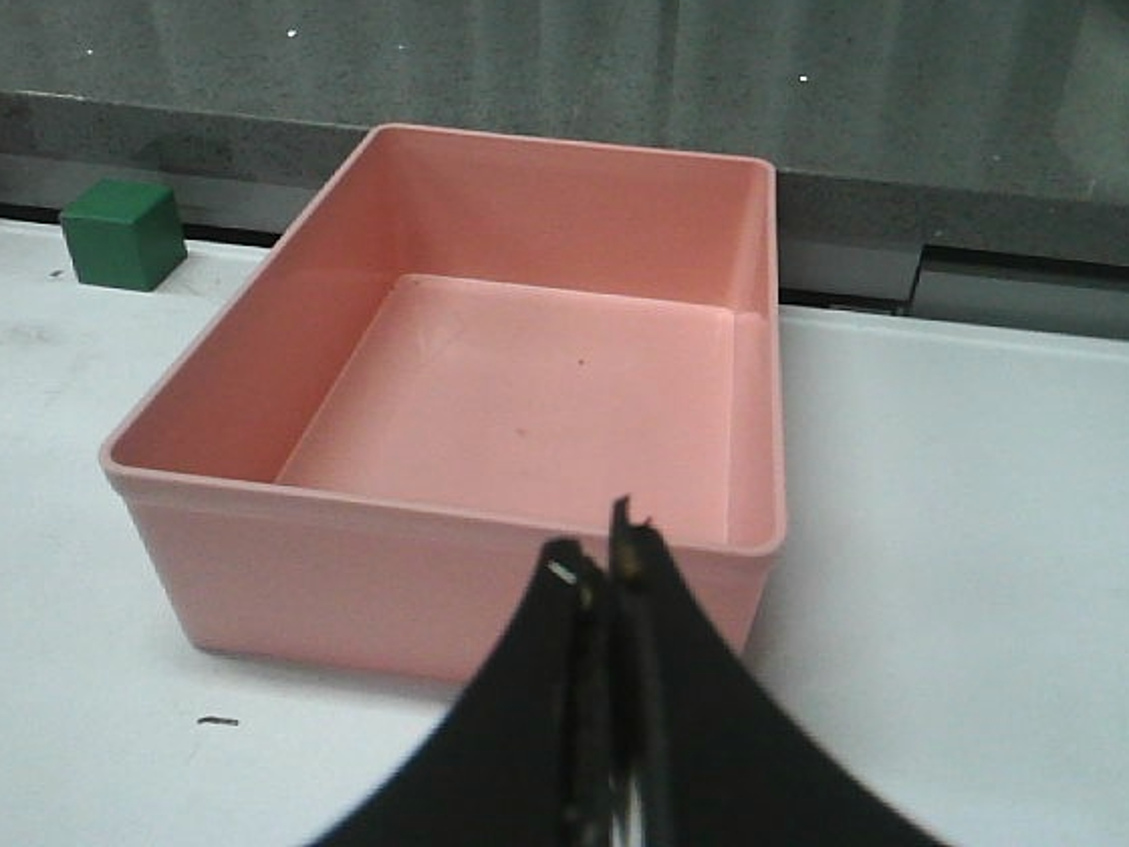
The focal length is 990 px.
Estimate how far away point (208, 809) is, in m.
0.348
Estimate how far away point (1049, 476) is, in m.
0.513
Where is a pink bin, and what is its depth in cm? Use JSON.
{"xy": [505, 333], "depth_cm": 59.1}
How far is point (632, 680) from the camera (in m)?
0.086
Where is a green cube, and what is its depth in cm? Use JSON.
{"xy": [123, 240], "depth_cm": 60.1}
